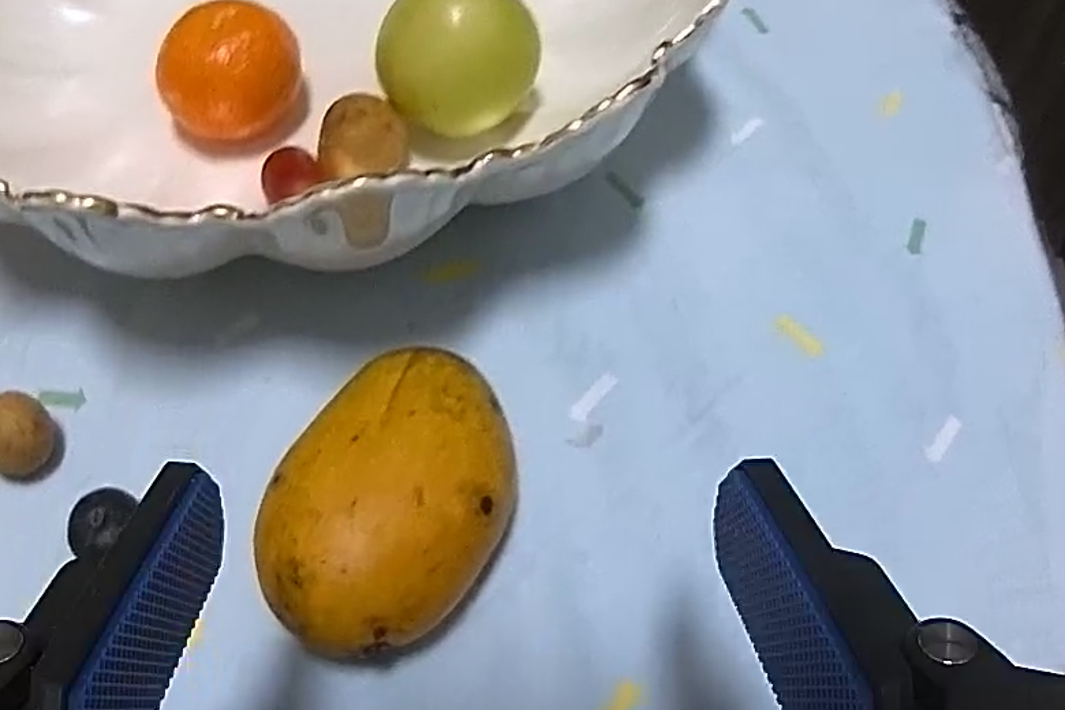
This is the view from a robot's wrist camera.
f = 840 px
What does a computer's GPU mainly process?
Graphics and images
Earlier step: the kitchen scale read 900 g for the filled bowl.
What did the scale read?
900 g
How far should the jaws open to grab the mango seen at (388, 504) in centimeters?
roughly 4.8 centimeters
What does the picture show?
A gripper's open jaws are on either side of a yellow fruit on a light blue surface, with a white bowl of fruit behind it.
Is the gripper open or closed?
It's open.
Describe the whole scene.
A yellow mango-like fruit lies on a light blue surface with small coloured marks, between the two jaws of a gripper. Behind it is a white bowl with a wavy gold rim, holding an orange fruit, a round green fruit, a small brown one and a small red one. A small brown round fruit and a dark blue round one sit on the surface at the left.
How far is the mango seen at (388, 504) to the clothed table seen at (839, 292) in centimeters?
roughly 14.3 centimeters
